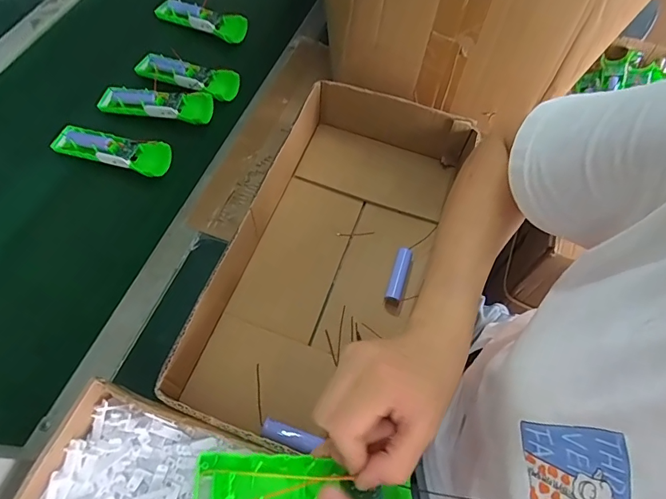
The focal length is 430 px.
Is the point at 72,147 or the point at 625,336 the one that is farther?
the point at 72,147

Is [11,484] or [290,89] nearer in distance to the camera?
[11,484]

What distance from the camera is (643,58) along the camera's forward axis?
99.2 cm

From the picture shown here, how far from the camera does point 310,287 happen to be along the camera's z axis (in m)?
0.49

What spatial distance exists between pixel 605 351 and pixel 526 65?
728mm

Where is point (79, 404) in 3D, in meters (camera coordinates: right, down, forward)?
(-0.220, 0.134, 0.372)

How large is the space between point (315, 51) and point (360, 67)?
0.484 ft

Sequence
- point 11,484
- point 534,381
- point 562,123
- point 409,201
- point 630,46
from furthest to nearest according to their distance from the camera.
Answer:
1. point 630,46
2. point 409,201
3. point 11,484
4. point 562,123
5. point 534,381

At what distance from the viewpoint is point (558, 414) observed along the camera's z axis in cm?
26.3

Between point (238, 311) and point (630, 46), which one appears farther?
point (630, 46)

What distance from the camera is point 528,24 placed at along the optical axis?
69.8 centimetres

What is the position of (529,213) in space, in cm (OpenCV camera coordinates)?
(15.3, -2.8, 33.5)

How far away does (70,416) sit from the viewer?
36.6cm

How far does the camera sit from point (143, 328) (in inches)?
18.63

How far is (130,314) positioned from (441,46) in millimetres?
475

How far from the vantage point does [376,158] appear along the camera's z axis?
0.58 m

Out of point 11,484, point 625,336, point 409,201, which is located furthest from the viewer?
point 409,201

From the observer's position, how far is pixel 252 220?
454 millimetres

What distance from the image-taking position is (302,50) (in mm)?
659

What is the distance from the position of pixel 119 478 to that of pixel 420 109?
0.50m

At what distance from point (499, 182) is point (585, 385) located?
0.622ft

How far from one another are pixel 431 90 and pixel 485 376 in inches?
14.45

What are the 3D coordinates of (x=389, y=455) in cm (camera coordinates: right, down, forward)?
(3.7, 13.4, 27.9)
